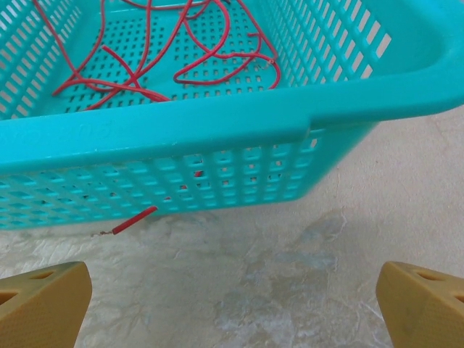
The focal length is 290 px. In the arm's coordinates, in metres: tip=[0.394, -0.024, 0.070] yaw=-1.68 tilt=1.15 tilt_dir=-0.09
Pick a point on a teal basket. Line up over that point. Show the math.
Teal basket: at (363, 63)
Spot straight below the gripper: (238, 316)
Gap right in the image ~ 0.060 m
Gap up in the image ~ 0.086 m
Image right, in the arm's axes = (cos(yaw), sin(yaw)) = (cos(-1.68), sin(-1.68)) = (-0.109, -0.994)
Image up, in the arm's axes = (-sin(yaw), cos(yaw)) = (0.994, -0.109)
Move = gap right * image right + gap up * image up = 0.060 * (-0.109, -0.994) + 0.086 * (0.994, -0.109) = (0.079, -0.069) m
Target = tip + move = (0.394, -0.024) + (0.079, -0.069) = (0.473, -0.093) m
Distance to move = sqrt(0.079**2 + (-0.069)**2) = 0.105 m
Lined up before moving (within 0.02 m)? 0.105 >= 0.02, so no
